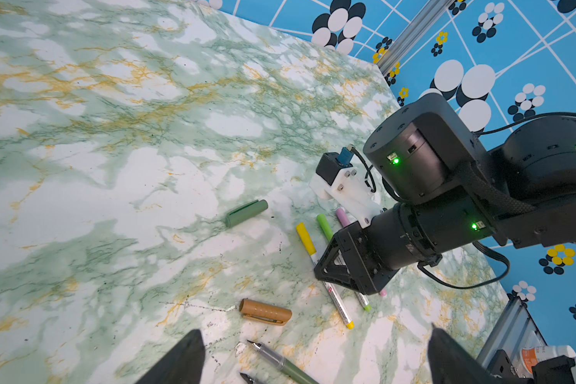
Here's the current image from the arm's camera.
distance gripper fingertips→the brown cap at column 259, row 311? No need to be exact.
~0.19 meters
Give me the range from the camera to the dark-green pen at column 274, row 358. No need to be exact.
~0.26 meters
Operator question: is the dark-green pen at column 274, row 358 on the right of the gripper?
no
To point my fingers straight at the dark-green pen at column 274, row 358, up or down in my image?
down
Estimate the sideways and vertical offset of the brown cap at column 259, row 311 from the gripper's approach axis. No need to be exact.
0.06 meters to the left and 0.14 meters down
